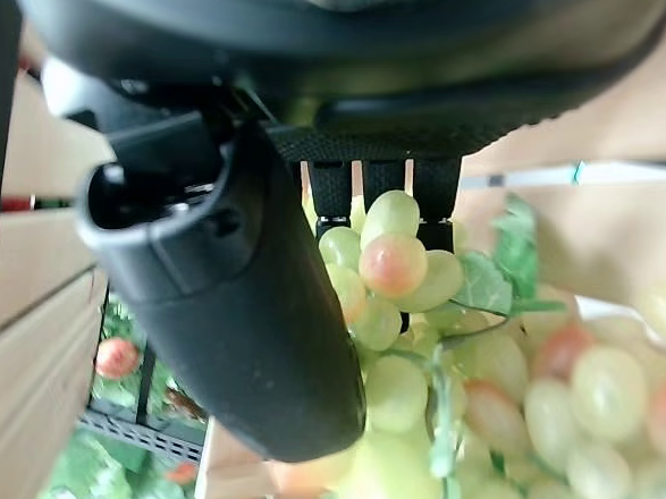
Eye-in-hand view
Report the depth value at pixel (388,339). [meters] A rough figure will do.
0.11 m.
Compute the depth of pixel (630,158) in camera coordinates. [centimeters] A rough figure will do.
15 cm.
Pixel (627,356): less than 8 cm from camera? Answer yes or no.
No.
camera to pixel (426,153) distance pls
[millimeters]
89 mm.
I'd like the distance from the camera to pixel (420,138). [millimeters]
80 mm.
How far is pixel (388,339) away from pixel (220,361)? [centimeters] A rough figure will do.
7 cm.
